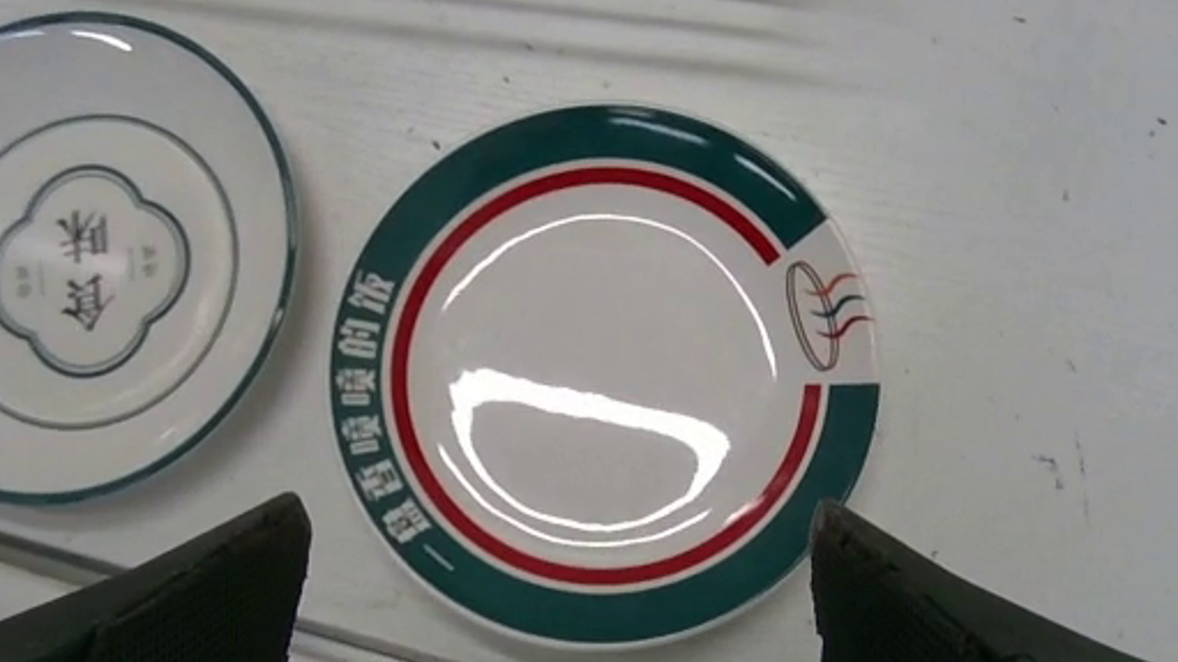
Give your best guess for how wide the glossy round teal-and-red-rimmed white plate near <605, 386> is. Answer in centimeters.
20.0cm

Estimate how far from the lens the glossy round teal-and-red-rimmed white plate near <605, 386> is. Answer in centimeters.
34.6cm

